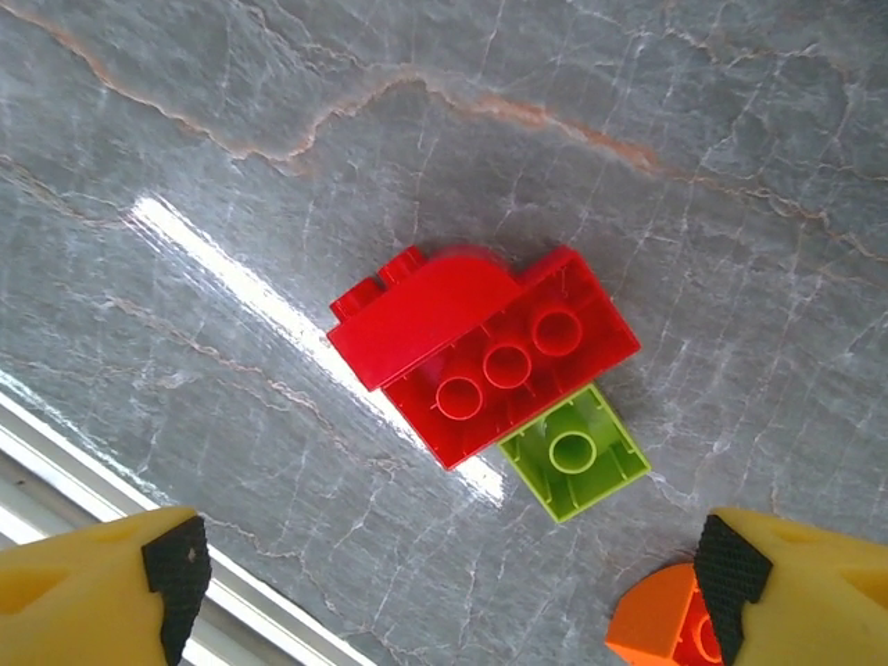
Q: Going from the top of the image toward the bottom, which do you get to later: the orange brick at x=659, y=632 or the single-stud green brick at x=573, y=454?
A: the orange brick
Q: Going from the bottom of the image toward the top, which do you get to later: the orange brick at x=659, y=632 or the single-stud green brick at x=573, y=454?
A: the single-stud green brick
